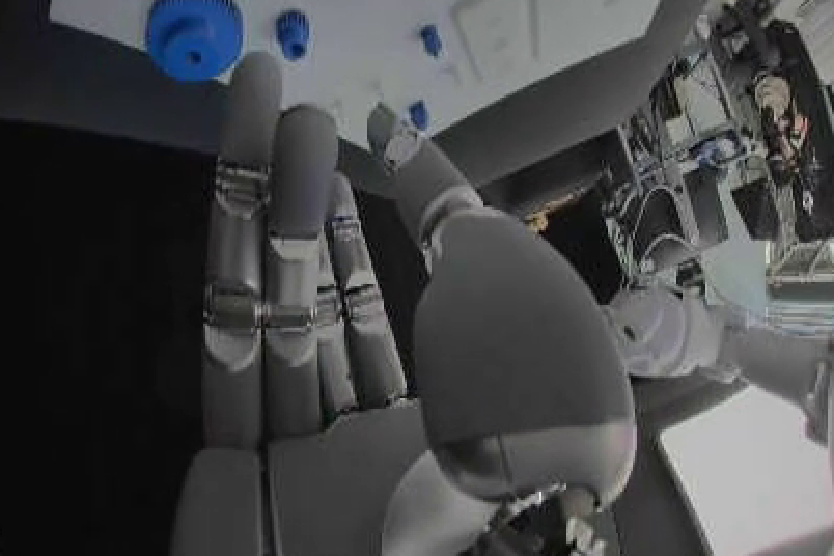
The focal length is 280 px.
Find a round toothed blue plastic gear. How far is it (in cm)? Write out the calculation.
Position in the image: (291, 25)
Opposite edges: (293, 11), (293, 61)
Size in the image = 61 - 11 = 50 px
True size ≈ 2.6 cm
Depth = focal length * true size / size in the image = 280 * 2.6 / 50 = 14.6 cm
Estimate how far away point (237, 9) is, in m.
0.122
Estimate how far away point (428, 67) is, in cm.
24.0
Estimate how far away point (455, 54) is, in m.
0.232
